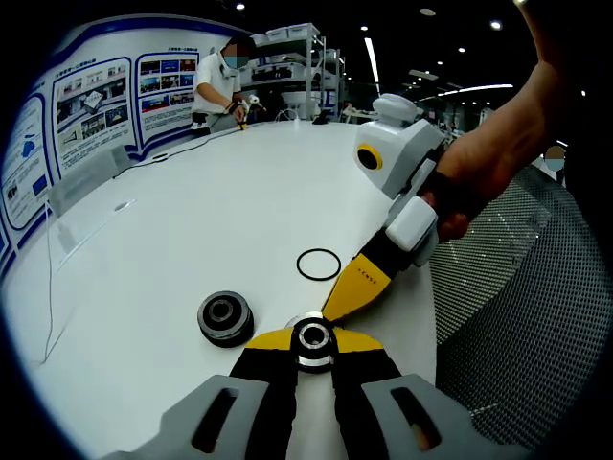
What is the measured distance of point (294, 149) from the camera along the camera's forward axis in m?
0.598

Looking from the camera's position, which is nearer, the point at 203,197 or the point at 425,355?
the point at 425,355

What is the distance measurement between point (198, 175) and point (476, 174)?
0.521m

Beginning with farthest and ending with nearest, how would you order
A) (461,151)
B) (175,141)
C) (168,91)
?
1. (175,141)
2. (168,91)
3. (461,151)

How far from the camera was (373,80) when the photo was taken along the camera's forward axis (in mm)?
4300

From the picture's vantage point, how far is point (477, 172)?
0.117 metres

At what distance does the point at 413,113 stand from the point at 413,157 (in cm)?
5.0

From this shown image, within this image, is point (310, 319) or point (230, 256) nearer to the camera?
point (310, 319)

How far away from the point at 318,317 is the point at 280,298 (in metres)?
0.047

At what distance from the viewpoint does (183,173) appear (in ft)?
1.480

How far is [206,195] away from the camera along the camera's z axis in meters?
0.333

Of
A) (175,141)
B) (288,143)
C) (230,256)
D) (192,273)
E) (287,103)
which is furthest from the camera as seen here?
(287,103)

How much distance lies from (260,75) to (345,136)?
2.045 m

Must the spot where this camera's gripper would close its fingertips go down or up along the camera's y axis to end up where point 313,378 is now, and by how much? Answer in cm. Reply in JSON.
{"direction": "down", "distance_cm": 3.7}

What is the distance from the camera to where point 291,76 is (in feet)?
6.018

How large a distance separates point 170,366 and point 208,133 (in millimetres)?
1629

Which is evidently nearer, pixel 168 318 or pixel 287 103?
pixel 168 318

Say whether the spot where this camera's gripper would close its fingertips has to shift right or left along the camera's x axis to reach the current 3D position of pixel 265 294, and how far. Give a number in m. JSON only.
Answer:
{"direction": "left", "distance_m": 0.044}

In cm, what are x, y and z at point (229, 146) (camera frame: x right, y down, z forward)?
(-32.5, -35.2, 70.0)

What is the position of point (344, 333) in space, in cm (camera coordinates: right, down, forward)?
(1.8, 5.5, 10.4)

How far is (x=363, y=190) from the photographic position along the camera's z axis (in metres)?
0.348

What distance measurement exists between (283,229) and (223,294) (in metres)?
0.121

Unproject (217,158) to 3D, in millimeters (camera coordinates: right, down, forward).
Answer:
(-288, -235, 544)

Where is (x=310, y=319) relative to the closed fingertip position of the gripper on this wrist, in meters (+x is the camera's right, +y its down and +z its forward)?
(-0.004, -0.001, 0.014)

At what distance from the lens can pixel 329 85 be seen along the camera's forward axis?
2.809m

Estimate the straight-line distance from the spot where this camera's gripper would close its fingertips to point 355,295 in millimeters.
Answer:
32

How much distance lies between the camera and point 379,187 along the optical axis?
0.187 m
